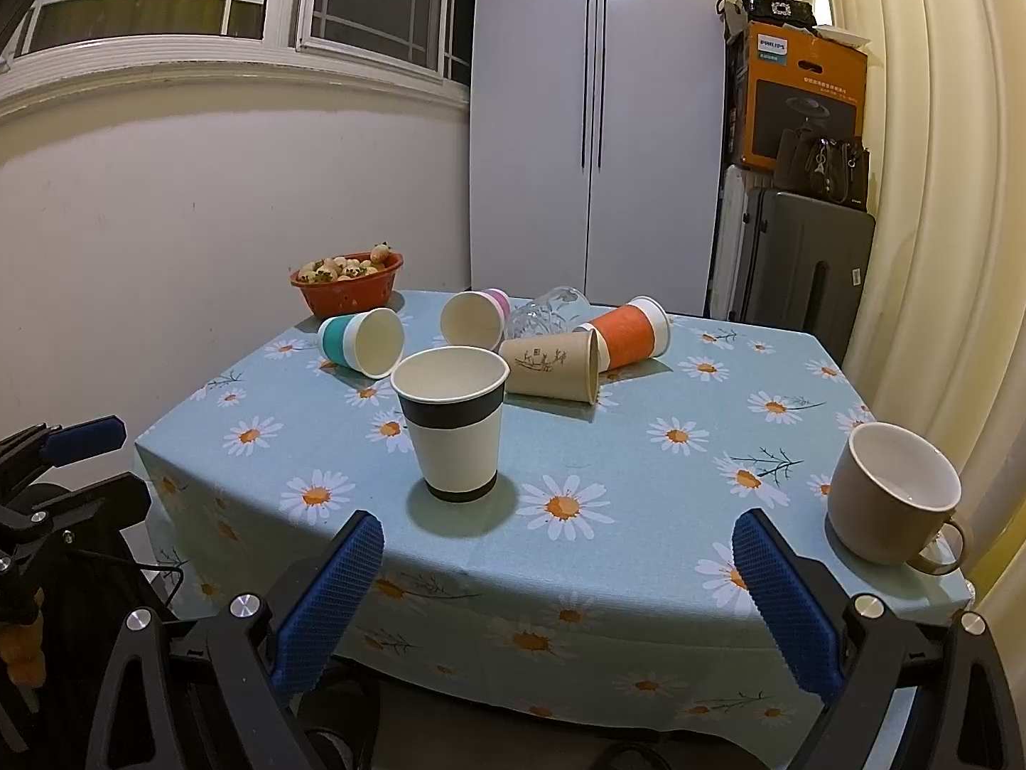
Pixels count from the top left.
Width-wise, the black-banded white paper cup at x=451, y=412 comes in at 0.061 m.
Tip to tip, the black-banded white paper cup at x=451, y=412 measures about 0.107 m.
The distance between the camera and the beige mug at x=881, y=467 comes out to 0.275 m.
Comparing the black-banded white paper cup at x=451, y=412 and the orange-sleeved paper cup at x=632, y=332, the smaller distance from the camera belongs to the black-banded white paper cup.
